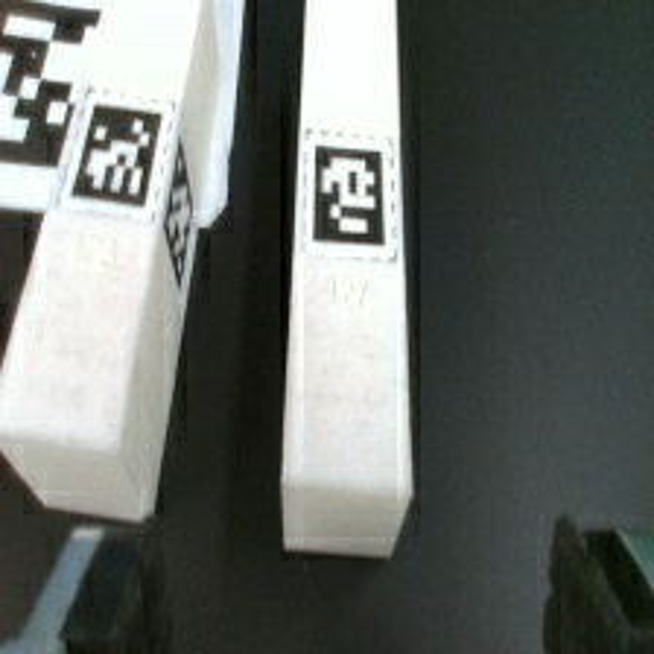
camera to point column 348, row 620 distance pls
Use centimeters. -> 12.4 centimetres.
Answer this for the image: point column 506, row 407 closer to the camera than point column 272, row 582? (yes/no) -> No.
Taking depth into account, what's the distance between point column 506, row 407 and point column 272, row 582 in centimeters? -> 7.9 centimetres.
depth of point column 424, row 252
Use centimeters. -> 16.5 centimetres.
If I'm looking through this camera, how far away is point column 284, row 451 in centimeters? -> 10.7 centimetres.
